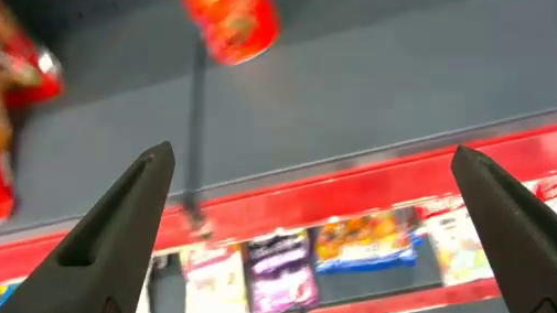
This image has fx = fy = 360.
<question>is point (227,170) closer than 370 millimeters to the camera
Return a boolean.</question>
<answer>true</answer>
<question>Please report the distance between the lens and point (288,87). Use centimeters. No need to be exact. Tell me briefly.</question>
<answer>From where the picture was taken, point (288,87) is about 31 centimeters away.</answer>
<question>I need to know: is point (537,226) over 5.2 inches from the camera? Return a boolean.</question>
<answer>false</answer>
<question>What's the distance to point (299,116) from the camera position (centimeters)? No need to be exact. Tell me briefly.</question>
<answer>Seen from the camera, point (299,116) lies at a depth of 29 centimeters.</answer>
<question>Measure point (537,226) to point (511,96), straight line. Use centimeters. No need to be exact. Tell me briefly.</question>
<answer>A string stretched from point (537,226) to point (511,96) would measure 19 centimeters.</answer>
